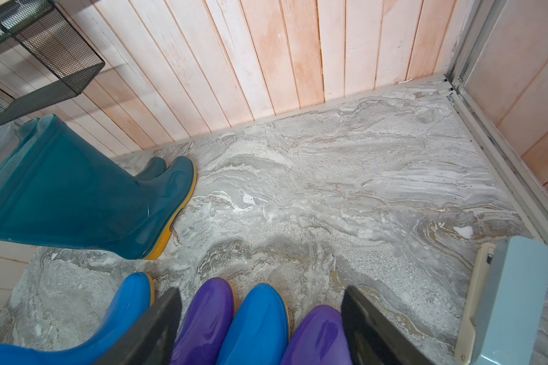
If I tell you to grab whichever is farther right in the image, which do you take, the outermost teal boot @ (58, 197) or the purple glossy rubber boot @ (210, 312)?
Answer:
The purple glossy rubber boot
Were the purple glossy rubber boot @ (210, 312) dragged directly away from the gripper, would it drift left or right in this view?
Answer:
Left
